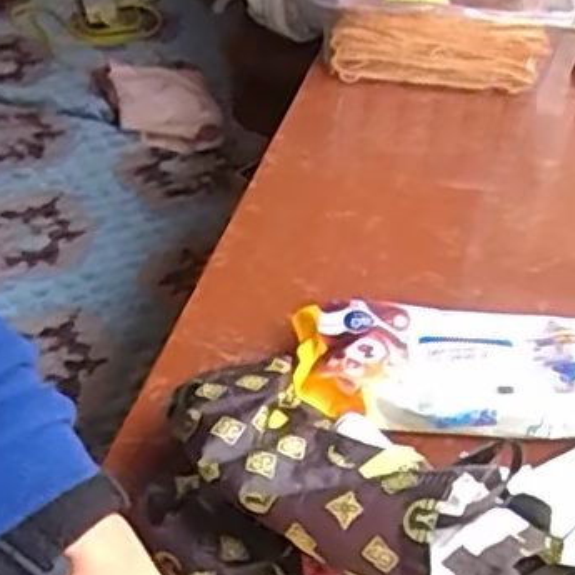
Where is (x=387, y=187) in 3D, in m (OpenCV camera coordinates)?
(0.118, -0.117, 1.156)

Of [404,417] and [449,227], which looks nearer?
[404,417]

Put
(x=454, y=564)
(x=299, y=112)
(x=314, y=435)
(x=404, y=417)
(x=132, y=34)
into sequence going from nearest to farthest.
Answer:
(x=454, y=564)
(x=314, y=435)
(x=404, y=417)
(x=299, y=112)
(x=132, y=34)

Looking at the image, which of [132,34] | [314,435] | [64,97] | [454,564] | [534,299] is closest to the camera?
[454,564]

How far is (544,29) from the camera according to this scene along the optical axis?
122.2 centimetres

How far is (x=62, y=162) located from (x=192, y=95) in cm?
28.3

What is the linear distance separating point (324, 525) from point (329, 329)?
1.005 feet

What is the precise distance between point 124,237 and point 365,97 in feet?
1.757

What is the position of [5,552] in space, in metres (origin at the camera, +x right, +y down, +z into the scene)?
(-0.097, 0.092, 0.342)

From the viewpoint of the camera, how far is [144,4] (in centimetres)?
246.4

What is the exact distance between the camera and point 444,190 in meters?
1.151

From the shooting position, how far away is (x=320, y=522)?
542 mm

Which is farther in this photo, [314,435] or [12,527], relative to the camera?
[314,435]

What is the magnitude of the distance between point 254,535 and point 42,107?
1.481m

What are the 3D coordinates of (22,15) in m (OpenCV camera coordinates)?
(-0.612, -0.629, 2.330)

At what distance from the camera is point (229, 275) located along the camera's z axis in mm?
943

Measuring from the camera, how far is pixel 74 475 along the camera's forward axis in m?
0.365

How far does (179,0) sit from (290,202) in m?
1.722

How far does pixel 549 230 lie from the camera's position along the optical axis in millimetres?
1076

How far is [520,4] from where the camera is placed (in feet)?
3.982

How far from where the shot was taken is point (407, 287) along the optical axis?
0.959 meters

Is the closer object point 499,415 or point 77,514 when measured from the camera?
point 77,514

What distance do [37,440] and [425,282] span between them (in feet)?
2.123
